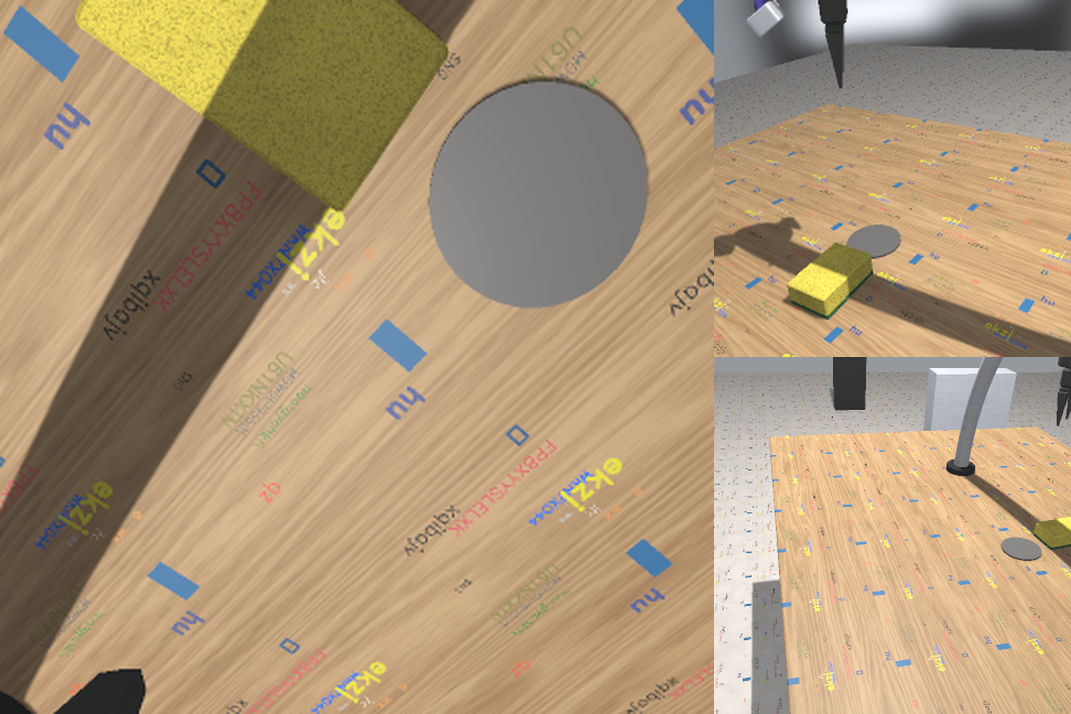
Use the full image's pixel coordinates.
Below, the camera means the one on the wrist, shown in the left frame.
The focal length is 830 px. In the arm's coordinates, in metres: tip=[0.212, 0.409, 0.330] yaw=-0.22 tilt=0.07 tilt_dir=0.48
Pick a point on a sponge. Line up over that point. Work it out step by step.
Sponge: at (279, 66)
Where the gripper would land: (422, 180)
Gap right in the picture ≈ -0.050 m
Gap up in the picture ≈ 0.045 m
Picture right, in the arm's axes = (cos(yaw), sin(yaw)) = (cos(-0.22), sin(-0.22)) = (0.976, -0.218)
Picture up, in the arm's axes = (-sin(yaw), cos(yaw)) = (0.218, 0.976)
Move = gap right · picture right + gap up · picture up = -0.050 · (0.976, -0.218) + 0.045 · (0.218, 0.976) = (-0.039, 0.055) m
Goal = tip + move = (0.212, 0.409) + (-0.039, 0.055) = (0.173, 0.464) m
Length of the move = √((-0.039)² + 0.055²) = 0.067 m
Lined up already (within 0.02 m)? 0.067 ≥ 0.02, so no
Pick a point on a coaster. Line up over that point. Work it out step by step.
Coaster: at (538, 195)
Where the gripper would land: (422, 180)
Gap right in the picture ≈ 0.048 m
Gap up in the picture ≈ -0.005 m
Picture right, in the arm's axes = (cos(yaw), sin(yaw)) = (cos(-0.22), sin(-0.22)) = (0.976, -0.218)
Picture up, in the arm's axes = (-sin(yaw), cos(yaw)) = (0.218, 0.976)
Move = gap right · picture right + gap up · picture up = 0.048 · (0.976, -0.218) + (-0.005) · (0.218, 0.976) = (0.046, -0.015) m
Goal = tip + move = (0.212, 0.409) + (0.046, -0.015) = (0.258, 0.394) m
Length of the move = √(0.046² + (-0.015)²) = 0.048 m
Lined up already (within 0.02 m)? 0.048 ≥ 0.02, so no
